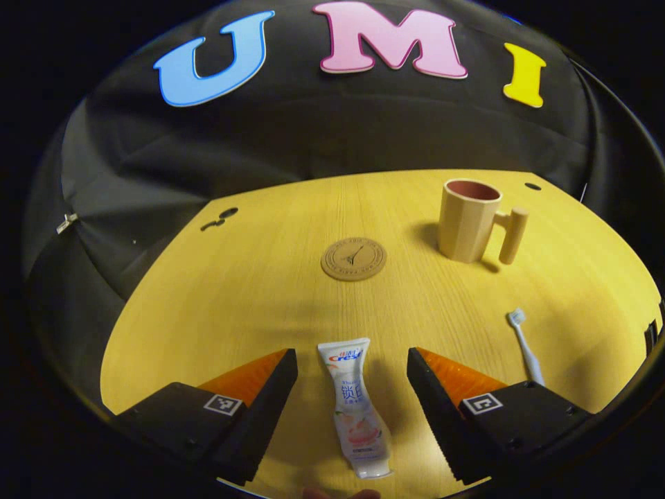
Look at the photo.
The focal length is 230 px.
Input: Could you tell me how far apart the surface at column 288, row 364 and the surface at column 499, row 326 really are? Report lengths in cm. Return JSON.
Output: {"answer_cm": 21.6}
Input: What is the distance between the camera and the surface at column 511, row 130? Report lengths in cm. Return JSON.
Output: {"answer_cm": 40.0}
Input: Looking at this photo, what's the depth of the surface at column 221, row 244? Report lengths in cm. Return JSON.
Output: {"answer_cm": 43.2}
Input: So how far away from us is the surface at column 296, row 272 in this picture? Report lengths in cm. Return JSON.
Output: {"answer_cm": 32.8}
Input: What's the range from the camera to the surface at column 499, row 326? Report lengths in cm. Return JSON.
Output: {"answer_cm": 17.6}
